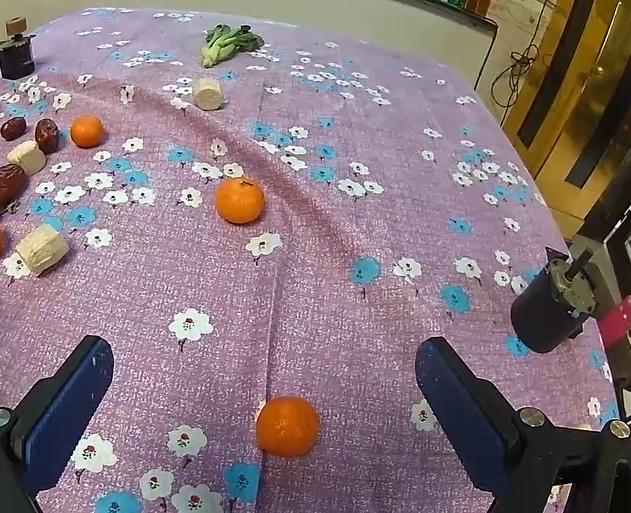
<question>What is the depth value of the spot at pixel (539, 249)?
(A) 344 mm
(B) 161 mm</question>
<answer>A</answer>
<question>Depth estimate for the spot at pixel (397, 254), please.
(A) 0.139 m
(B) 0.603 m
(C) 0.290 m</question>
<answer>C</answer>
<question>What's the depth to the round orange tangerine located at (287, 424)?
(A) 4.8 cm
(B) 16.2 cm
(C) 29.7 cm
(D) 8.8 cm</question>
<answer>B</answer>
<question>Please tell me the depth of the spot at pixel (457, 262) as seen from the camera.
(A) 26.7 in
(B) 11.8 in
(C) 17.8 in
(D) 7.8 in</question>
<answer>B</answer>
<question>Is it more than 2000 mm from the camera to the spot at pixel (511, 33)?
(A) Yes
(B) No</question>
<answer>B</answer>
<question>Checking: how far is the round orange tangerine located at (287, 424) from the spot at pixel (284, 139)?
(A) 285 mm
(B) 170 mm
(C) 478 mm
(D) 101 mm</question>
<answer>A</answer>
